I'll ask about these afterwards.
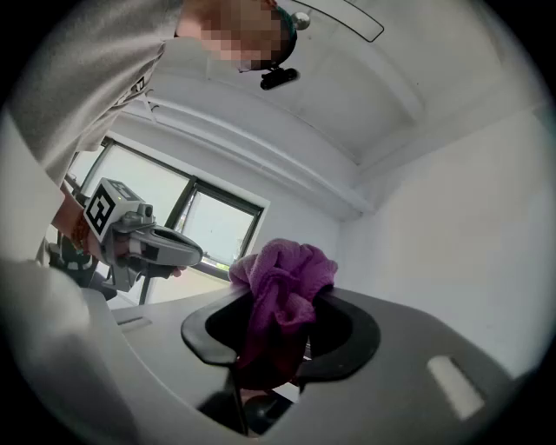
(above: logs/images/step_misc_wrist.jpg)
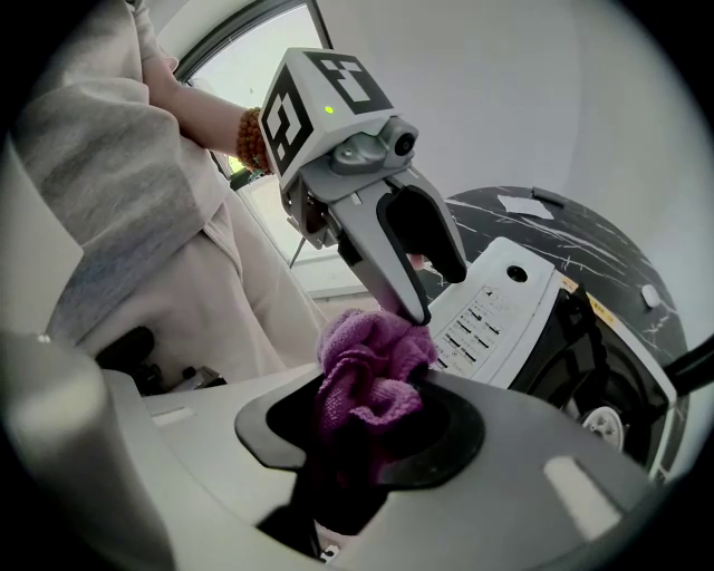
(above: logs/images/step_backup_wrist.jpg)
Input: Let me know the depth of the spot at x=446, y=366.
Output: 0.1m.
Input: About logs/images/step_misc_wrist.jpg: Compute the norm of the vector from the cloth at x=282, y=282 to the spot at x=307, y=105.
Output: 2.1m.
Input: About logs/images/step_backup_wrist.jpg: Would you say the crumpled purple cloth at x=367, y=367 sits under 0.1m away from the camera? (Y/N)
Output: Y.
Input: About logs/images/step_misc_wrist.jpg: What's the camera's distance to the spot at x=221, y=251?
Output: 1.5m.
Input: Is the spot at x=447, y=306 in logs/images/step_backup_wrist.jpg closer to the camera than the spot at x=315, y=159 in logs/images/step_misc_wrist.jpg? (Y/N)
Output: Y.
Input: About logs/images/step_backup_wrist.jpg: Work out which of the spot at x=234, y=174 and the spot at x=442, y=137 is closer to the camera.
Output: The spot at x=442, y=137.
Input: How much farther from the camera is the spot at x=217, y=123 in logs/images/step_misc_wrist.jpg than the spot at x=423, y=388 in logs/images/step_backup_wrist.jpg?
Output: 0.9m.
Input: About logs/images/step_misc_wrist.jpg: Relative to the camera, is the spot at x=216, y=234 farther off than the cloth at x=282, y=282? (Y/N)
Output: Y.
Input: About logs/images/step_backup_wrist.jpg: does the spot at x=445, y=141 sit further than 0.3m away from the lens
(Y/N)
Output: Y.
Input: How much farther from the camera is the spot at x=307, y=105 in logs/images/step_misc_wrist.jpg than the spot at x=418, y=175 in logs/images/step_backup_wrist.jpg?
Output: 1.3m.
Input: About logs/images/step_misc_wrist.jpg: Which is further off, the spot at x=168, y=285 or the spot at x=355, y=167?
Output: The spot at x=355, y=167.
